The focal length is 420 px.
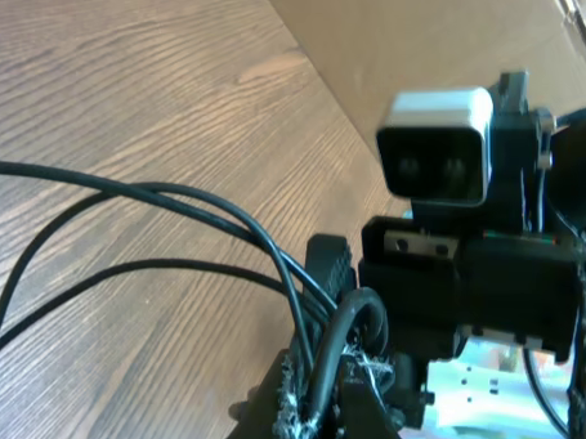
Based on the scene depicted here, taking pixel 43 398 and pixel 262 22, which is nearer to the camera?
pixel 43 398

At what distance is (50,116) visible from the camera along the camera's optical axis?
0.43 meters

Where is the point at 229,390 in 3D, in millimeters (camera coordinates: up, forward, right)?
(-189, 465, -69)

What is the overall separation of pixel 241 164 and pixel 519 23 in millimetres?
525

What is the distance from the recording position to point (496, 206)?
0.18m

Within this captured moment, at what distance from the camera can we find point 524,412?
388mm

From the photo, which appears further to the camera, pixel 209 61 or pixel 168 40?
pixel 209 61

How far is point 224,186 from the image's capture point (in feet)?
1.87

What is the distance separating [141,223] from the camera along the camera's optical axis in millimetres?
462

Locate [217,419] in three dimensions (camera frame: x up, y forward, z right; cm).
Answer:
(-21.0, 44.2, -7.9)

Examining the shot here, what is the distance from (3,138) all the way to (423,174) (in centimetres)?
39.2

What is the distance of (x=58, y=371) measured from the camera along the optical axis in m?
0.36

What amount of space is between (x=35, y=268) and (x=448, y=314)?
1.135 ft

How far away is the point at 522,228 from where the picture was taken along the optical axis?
0.18m

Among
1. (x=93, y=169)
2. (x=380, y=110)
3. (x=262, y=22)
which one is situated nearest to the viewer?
(x=93, y=169)

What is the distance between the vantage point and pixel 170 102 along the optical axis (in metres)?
0.55

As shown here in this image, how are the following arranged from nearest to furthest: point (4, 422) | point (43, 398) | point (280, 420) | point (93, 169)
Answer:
point (280, 420), point (4, 422), point (43, 398), point (93, 169)

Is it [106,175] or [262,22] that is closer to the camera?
[106,175]

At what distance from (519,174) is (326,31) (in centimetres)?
74.8

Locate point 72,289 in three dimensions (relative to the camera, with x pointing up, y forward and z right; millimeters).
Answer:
(-62, 384, -194)

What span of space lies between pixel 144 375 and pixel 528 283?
0.36m

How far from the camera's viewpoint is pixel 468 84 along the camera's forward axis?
763mm

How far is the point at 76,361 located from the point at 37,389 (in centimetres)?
3.4
